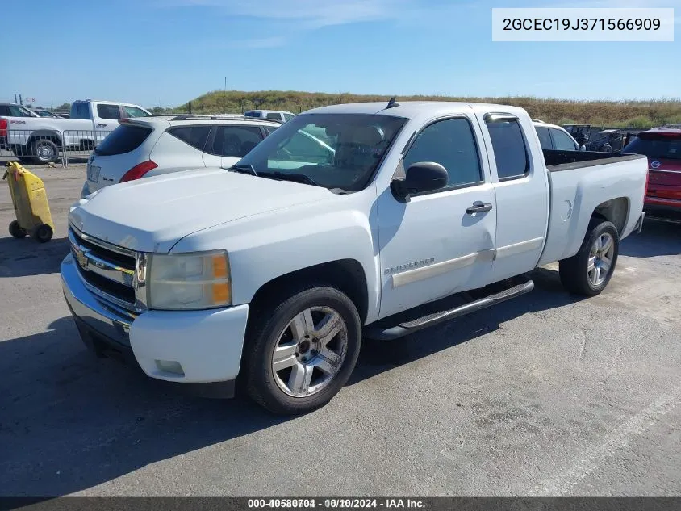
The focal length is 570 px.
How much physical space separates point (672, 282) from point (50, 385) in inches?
264

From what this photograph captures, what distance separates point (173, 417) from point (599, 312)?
4.27m

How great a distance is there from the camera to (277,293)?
133 inches

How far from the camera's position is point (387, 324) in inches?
166

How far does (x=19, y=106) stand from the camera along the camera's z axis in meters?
18.0

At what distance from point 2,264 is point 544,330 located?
6166mm

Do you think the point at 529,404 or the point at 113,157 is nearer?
the point at 529,404

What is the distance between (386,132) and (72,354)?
2.91 metres

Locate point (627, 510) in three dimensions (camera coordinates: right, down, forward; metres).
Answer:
(1.44, 1.28, 2.88)

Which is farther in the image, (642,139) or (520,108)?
(642,139)

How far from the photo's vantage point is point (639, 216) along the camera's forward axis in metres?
6.54

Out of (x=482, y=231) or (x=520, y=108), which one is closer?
(x=482, y=231)

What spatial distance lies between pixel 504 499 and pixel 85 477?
7.15 feet

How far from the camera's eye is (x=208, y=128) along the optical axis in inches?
299

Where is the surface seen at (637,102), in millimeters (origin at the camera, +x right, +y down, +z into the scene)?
(29497, -15170, 56958)

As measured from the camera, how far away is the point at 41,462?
10.2 feet

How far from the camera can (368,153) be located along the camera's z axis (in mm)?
4070

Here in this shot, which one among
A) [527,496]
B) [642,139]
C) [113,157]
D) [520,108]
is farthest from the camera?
[642,139]

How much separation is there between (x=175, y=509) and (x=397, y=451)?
49.1 inches

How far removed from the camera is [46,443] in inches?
129

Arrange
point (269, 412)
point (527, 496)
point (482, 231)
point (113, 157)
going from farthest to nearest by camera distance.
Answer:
point (113, 157) > point (482, 231) > point (269, 412) > point (527, 496)

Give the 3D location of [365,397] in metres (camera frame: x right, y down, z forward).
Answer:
(0.17, 0.97, 3.91)

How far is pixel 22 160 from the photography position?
1781 cm
